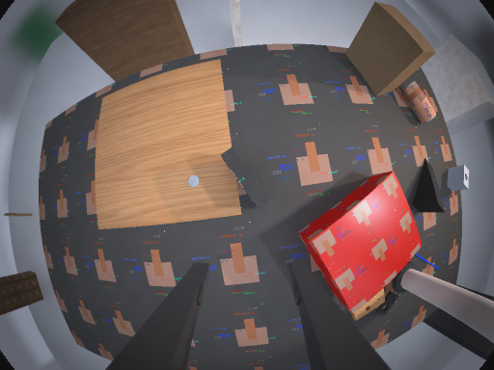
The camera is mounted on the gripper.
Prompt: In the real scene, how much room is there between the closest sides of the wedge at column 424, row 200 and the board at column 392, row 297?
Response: 228 millimetres

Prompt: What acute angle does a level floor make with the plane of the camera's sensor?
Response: 6 degrees

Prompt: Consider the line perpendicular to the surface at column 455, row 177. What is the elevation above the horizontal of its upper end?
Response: 0 degrees

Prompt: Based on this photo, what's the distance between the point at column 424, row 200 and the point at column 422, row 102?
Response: 284 millimetres

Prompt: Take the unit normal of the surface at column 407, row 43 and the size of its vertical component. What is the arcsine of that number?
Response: 0 degrees

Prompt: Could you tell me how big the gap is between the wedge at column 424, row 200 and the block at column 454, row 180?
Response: 111 millimetres

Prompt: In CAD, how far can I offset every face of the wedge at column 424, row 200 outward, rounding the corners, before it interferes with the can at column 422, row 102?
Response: 104 millimetres

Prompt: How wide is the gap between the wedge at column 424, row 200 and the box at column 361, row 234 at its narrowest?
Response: 93 millimetres

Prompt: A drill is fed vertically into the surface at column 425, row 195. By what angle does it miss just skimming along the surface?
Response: 0 degrees

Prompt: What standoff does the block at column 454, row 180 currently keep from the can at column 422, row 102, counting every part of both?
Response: 188 millimetres

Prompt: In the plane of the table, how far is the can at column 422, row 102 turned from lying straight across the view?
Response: 55 degrees

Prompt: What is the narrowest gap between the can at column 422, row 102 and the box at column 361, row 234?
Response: 294 millimetres

